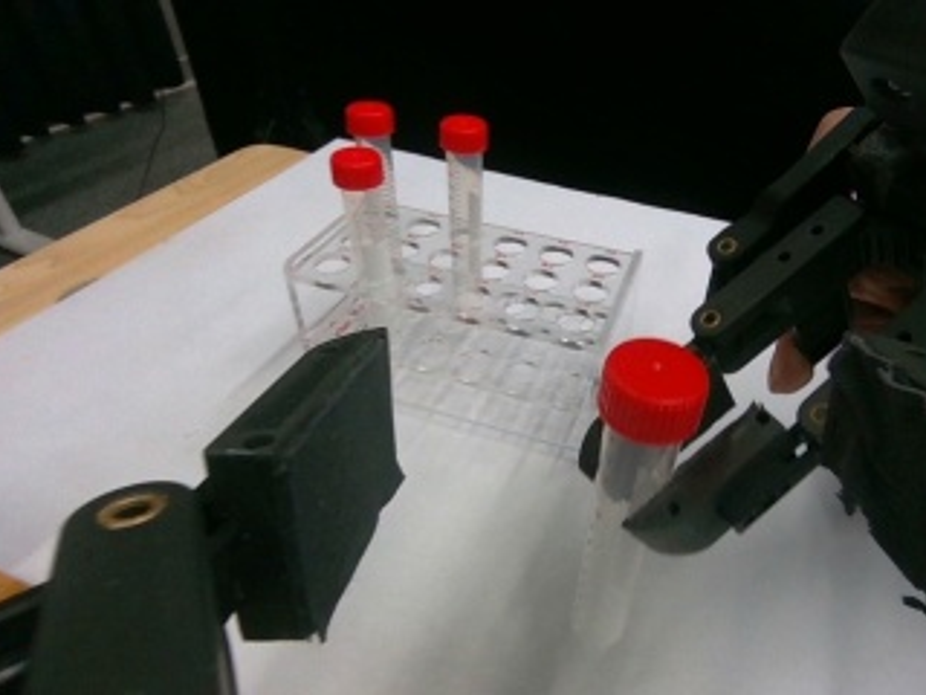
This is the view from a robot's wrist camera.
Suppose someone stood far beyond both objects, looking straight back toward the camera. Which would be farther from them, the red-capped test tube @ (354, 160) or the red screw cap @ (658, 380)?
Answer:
the red screw cap
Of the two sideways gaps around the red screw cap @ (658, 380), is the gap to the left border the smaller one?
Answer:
no
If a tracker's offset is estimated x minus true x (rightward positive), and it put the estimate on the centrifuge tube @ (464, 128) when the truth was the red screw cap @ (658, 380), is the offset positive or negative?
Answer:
negative
